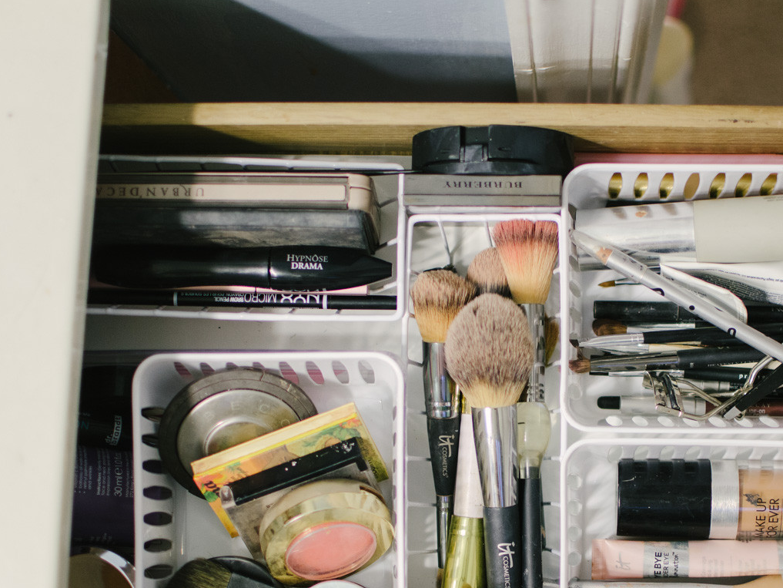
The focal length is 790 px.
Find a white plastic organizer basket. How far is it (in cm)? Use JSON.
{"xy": [727, 186], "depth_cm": 38.0}
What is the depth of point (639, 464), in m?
0.382
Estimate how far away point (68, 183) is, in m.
0.288
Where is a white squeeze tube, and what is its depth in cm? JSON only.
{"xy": [747, 226], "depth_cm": 36.6}
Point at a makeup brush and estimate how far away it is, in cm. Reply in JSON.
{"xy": [534, 415], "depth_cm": 38.2}
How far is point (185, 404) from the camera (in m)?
0.371
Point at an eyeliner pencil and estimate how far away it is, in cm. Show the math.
Position in the image: (242, 300)
Edge pixels: (87, 295), (395, 303)
Size in the image = √((395 − 87)² + (303 − 295)²) = 308 px
Real size ≈ 14.5 cm
Depth = focal length × real size / size in the image = 790 × 14.5 / 308 = 37.2 cm
